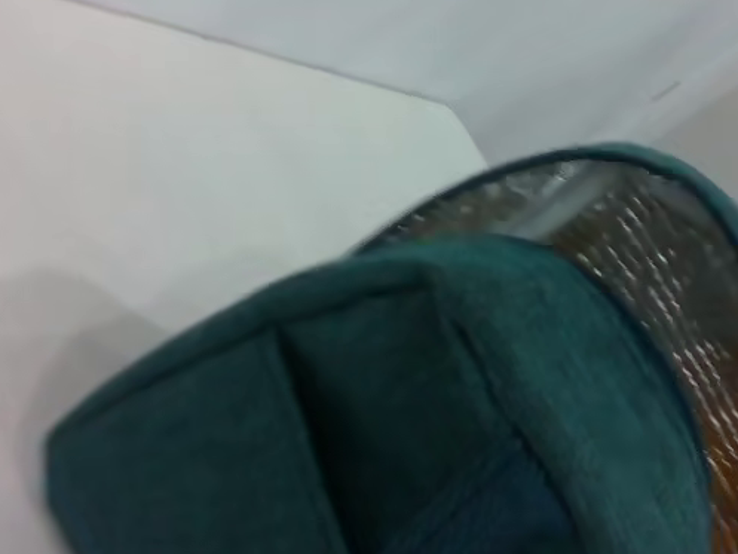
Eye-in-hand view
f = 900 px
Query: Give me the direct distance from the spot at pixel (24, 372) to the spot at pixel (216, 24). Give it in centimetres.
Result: 28.3 centimetres
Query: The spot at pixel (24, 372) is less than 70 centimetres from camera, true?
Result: yes
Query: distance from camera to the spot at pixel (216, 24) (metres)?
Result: 0.529 metres
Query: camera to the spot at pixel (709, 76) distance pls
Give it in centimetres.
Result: 129.6 centimetres
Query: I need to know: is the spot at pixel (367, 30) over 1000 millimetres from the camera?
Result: no
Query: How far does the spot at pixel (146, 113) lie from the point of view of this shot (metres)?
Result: 0.451 metres
